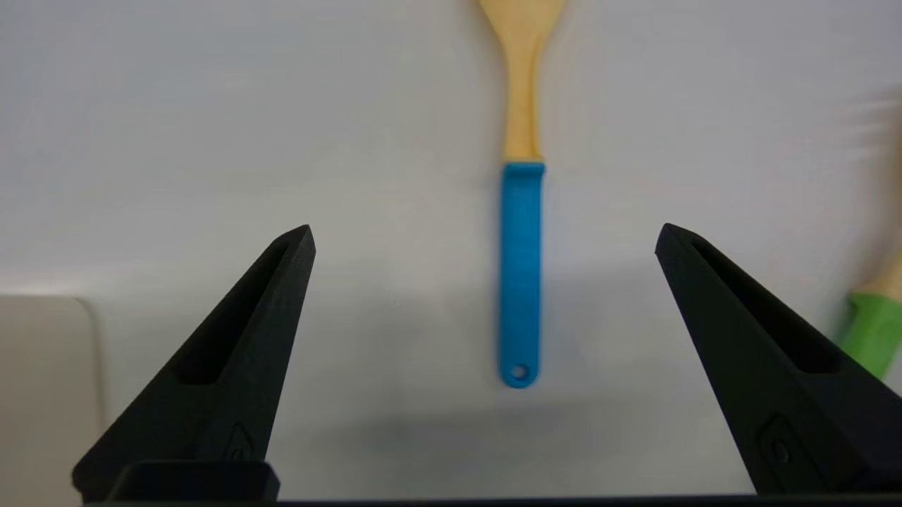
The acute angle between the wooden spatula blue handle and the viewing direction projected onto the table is 4 degrees.
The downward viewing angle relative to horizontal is 84 degrees.
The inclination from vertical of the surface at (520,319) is 85 degrees.
